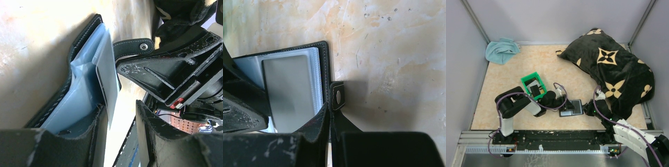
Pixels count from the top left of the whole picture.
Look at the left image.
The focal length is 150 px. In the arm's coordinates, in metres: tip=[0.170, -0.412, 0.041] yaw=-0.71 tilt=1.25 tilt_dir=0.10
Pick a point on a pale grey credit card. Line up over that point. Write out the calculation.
Pale grey credit card: at (108, 78)
Going straight down, the gripper lands at: (95, 99)
Gap right in the image ≈ -0.014 m, ignoring height (the point only appears right of the landing spot because of the viewpoint)
Gap up in the image ≈ 0.025 m
Image right, in the arm's axes = (cos(yaw), sin(yaw)) = (cos(-0.71), sin(-0.71)) = (0.758, -0.652)
Image up, in the arm's axes = (-sin(yaw), cos(yaw)) = (0.652, 0.758)
Move = gap right × image right + gap up × image up = -0.014 × (0.758, -0.652) + 0.025 × (0.652, 0.758) = (0.006, 0.028) m
Goal = tip + move = (0.170, -0.412) + (0.006, 0.028) = (0.176, -0.384) m
Length of the move = √(0.006² + 0.028²) = 0.029 m
Lined up before the move (within 0.02 m)? 0.029 ≥ 0.02, so no
